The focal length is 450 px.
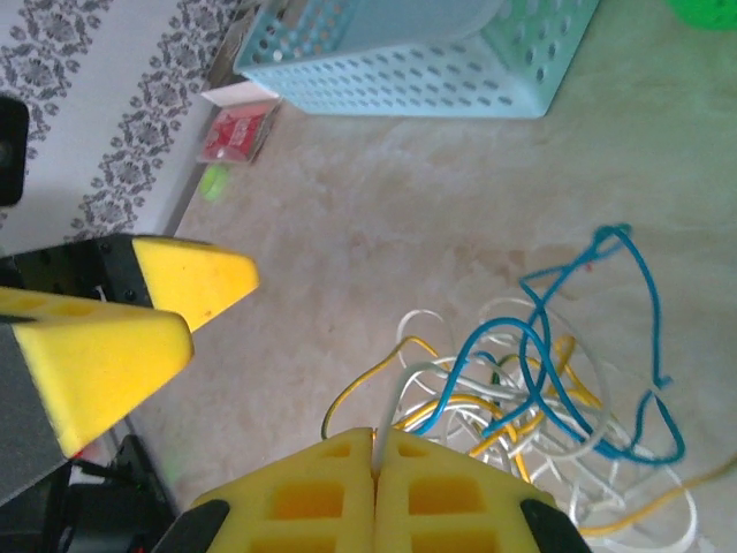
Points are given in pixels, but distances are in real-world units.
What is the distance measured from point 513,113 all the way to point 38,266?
252 mm

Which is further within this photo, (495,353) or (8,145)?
(495,353)

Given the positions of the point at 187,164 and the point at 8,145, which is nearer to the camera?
the point at 8,145

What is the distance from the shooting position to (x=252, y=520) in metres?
0.059

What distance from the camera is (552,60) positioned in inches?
9.54

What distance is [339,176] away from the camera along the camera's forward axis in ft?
1.258

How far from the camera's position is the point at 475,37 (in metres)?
0.204

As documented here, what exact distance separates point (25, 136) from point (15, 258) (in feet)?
0.163

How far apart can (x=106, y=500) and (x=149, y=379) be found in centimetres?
33.8

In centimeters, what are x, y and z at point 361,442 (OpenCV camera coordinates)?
(-0.1, 2.9, 8.2)

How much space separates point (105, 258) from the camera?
22.2 centimetres

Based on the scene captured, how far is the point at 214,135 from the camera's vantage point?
606mm

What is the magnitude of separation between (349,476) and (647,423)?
157 mm

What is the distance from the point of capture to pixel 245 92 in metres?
0.534

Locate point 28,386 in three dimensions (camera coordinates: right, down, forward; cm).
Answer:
(-7.9, 2.4, 10.4)

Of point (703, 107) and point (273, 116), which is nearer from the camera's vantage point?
point (703, 107)

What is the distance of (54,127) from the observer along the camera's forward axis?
553 millimetres
